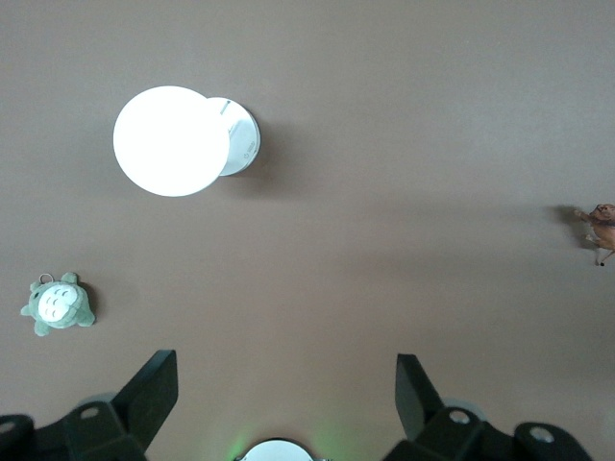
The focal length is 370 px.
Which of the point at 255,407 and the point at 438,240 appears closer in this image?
the point at 438,240

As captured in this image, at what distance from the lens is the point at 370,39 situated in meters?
0.57

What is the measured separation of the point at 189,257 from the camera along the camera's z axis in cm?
63.2

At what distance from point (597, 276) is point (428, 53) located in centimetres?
47.6

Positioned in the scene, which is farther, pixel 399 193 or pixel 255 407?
pixel 255 407

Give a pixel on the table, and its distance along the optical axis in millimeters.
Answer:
[285, 385], 672 millimeters

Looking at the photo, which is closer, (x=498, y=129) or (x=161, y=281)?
(x=498, y=129)

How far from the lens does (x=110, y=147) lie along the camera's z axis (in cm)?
59.9

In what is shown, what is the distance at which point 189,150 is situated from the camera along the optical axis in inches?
14.76

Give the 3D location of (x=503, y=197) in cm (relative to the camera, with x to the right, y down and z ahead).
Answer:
(31.8, -6.2, 61.2)

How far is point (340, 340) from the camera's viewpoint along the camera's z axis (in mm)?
656

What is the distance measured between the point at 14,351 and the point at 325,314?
56.4cm

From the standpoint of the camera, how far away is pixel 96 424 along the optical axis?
10.0 cm

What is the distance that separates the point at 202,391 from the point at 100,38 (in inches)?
23.99

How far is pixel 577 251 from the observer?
629 mm

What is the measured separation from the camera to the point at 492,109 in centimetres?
58.5

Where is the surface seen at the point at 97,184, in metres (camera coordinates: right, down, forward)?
(-0.351, -0.082, 0.609)

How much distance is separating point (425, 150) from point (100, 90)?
523 millimetres
